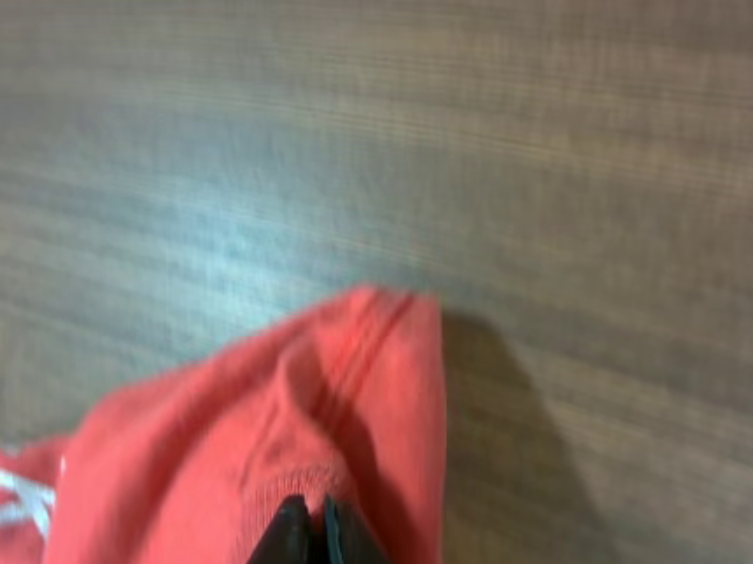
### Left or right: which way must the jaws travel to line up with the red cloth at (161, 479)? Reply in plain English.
Measured against the claw, the red cloth at (161, 479) lies left.

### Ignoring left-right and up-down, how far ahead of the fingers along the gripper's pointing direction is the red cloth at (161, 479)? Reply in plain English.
Along the gripper's pointing direction, the red cloth at (161, 479) lies ahead of the fingertips by 0.057 m.

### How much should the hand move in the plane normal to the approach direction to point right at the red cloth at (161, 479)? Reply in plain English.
Aligning the claw with the red cloth at (161, 479) in the gripper's own frame takes 0.048 m to the left and 0.040 m down.

